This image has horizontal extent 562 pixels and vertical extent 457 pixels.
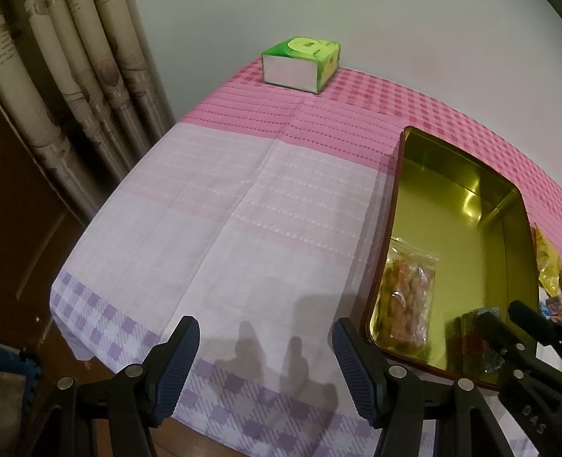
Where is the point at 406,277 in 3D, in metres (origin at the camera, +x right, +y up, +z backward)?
(0.098, -0.036, -0.177)

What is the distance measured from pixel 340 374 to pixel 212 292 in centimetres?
11.6

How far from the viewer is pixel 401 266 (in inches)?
7.19

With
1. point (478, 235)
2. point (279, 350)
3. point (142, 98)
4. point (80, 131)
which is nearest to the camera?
point (279, 350)

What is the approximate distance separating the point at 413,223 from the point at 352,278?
0.292 feet

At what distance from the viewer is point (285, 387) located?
15.0cm

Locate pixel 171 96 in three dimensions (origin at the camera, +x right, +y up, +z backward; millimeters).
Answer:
(-333, 427, -664)

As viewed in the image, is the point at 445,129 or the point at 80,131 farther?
the point at 80,131

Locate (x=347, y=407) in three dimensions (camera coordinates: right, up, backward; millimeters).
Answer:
(50, -125, -141)

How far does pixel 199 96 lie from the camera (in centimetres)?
63.9

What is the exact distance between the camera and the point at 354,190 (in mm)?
246

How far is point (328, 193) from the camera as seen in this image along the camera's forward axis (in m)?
0.24

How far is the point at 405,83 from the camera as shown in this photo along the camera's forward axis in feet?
1.31

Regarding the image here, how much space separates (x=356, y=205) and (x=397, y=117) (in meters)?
0.21

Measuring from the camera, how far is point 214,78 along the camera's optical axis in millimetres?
571

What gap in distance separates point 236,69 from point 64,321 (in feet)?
2.01

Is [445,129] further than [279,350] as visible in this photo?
Yes

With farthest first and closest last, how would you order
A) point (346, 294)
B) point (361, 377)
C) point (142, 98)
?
point (142, 98), point (346, 294), point (361, 377)

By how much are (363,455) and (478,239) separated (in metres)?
0.24

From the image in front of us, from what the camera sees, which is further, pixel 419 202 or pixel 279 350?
pixel 419 202

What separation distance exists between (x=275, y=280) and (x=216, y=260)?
0.05m

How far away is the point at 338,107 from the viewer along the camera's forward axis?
332 mm

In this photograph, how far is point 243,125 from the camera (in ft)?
0.99
